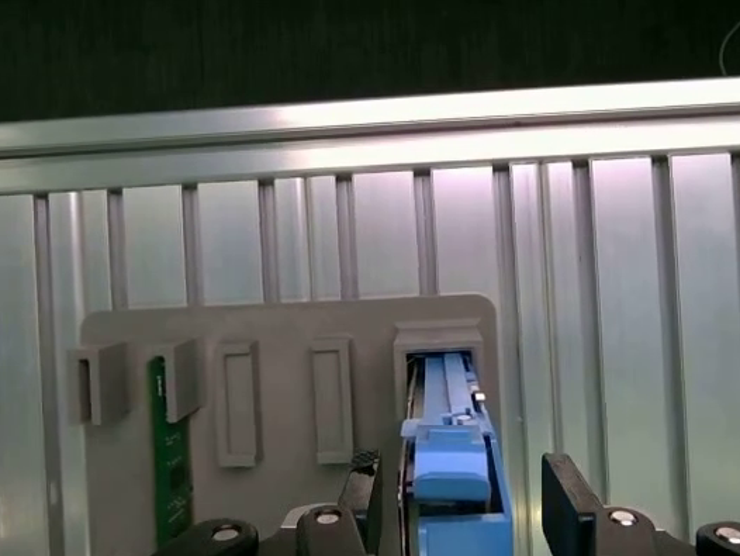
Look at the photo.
1. Which way does the grey holder block near <97, 366> need to move, left or right, to be horizontally centred in the photo?
right
2. Would the thin green circuit strip have to shift to the right or to the left to be centred horizontally in the shot?
right
3. To put the thin green circuit strip at the grey holder block near <97, 366>, which way in the frame must it move? Answer with up or down.
up
